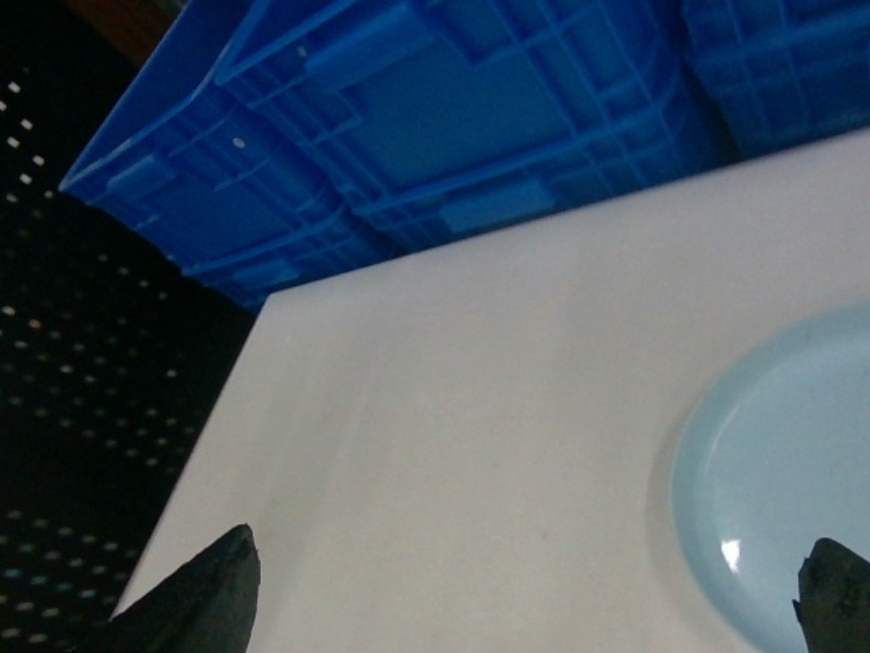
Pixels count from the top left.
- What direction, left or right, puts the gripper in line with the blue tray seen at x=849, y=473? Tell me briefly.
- Right, as far as I can tell.
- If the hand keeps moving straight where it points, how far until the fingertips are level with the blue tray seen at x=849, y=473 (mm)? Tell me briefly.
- About 172 millimetres, forward only.
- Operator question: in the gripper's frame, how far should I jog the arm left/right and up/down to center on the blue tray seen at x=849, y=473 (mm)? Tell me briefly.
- Go 165 millimetres to the right and 107 millimetres down.
